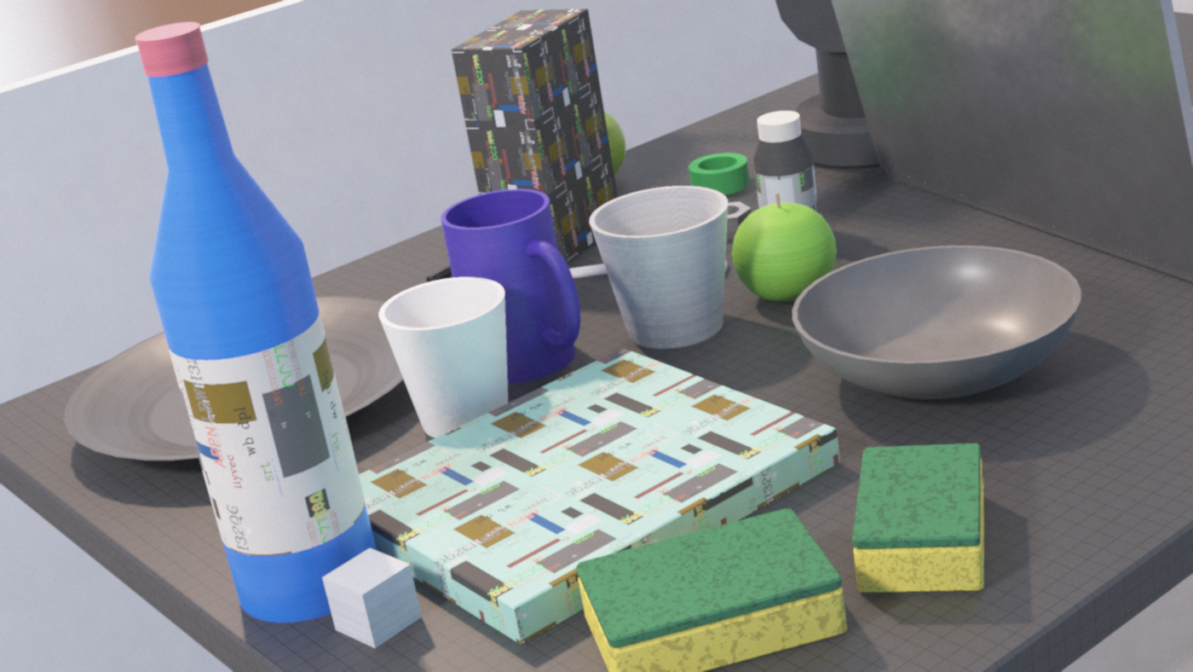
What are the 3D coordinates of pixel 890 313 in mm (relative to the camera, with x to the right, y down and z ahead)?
(184, -14, 1080)

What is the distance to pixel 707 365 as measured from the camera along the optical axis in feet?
3.564

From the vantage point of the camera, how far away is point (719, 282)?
3.653 ft

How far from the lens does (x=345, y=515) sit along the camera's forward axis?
0.879 meters

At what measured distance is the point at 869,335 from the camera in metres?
1.067

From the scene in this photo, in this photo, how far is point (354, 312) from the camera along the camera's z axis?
1.210 m

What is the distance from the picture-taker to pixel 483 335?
1.018m

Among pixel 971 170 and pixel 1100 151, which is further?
pixel 971 170

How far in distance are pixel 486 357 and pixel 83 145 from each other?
61.4 cm

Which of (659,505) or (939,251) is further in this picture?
(939,251)

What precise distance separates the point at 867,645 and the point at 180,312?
35.8cm

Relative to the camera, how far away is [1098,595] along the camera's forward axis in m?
0.801

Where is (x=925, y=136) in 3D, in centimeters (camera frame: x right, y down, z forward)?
(24.2, -14.7, 126.4)

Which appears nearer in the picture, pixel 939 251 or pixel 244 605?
pixel 244 605

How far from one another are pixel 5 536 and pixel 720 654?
0.931m

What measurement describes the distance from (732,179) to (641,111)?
0.514 meters

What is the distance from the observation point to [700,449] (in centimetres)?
93.9
